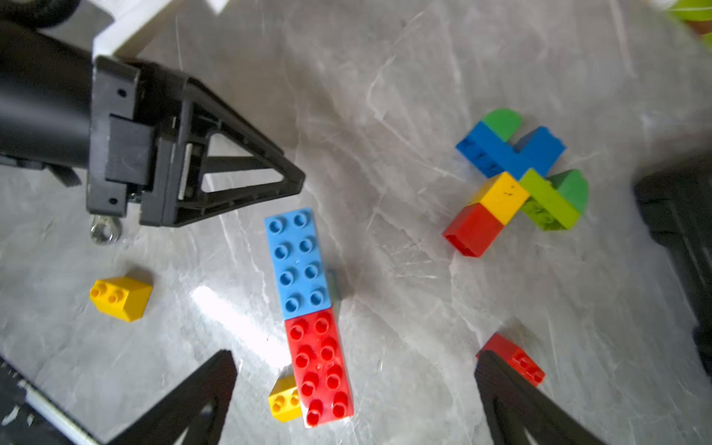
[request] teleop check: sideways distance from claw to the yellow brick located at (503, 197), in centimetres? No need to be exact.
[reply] Something like 14 centimetres right.
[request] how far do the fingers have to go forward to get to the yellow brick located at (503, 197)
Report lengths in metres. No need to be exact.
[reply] 0.16 metres forward.
